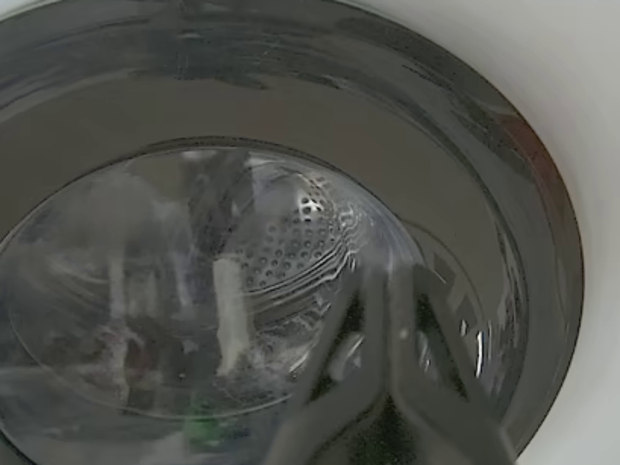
At what distance from the camera does the surface at 135,181 appear? Report lengths in meters.

0.444

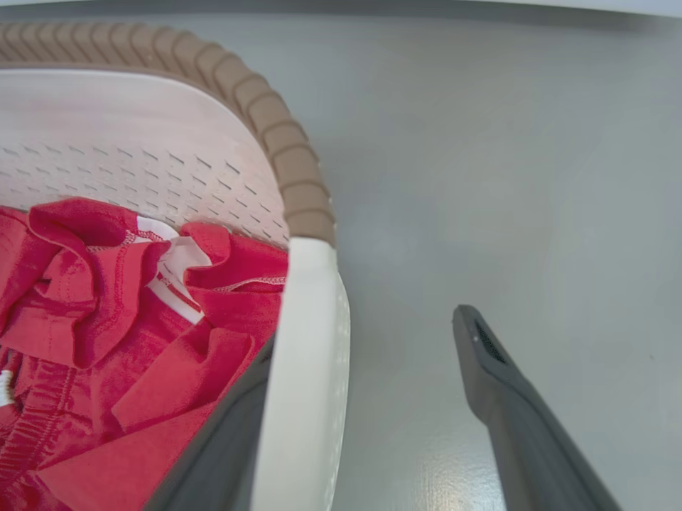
At what distance from the camera does the surface at 616,19 appear? Report lengths in meters.

0.160

